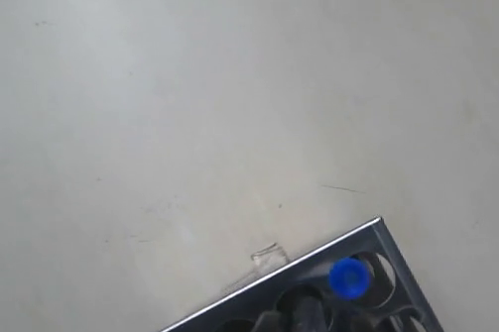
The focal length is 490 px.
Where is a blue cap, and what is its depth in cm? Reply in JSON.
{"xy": [349, 276], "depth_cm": 14.3}
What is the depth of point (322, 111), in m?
0.276
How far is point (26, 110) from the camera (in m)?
0.264
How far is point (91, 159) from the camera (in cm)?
26.3
